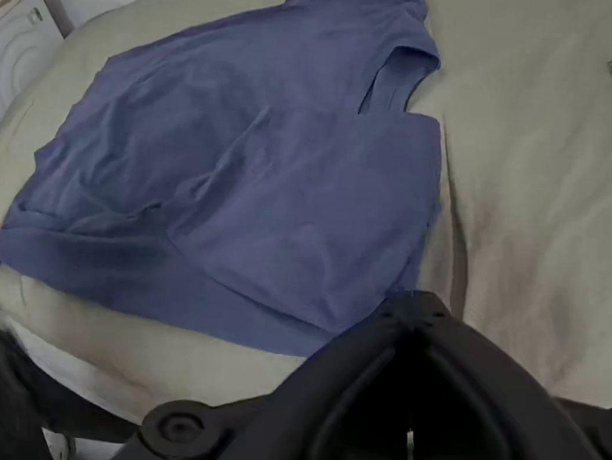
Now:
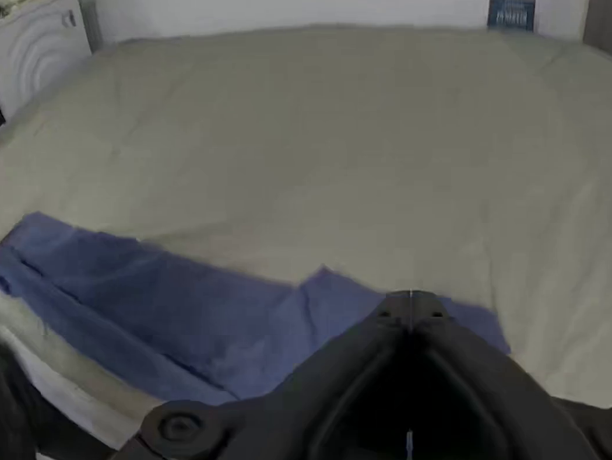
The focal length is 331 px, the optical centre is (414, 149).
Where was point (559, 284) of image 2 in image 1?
[539, 148]
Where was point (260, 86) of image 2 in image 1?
[212, 13]
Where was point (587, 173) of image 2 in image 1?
[569, 29]
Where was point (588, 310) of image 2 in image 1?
[582, 180]
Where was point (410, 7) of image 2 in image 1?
out of view
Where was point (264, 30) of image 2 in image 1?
out of view
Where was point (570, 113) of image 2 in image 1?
out of view
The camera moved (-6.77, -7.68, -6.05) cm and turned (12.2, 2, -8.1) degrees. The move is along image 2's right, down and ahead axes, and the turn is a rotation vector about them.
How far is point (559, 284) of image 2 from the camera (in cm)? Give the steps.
In image 1: (539, 148)
Lens distortion: too large to triangulate
Estimated depth ≈ 31.6 cm
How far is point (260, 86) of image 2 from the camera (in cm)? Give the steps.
In image 1: (212, 13)
Lens distortion: too large to triangulate
Estimated depth ≈ 67.9 cm
